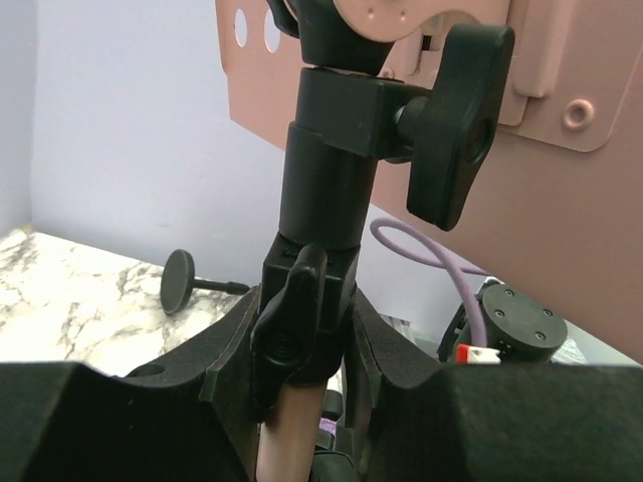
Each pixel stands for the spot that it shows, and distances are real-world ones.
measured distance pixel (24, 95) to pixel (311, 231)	31.8 inches
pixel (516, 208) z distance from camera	4.5 inches
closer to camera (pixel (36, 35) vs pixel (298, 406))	pixel (298, 406)
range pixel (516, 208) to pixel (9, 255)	32.4 inches
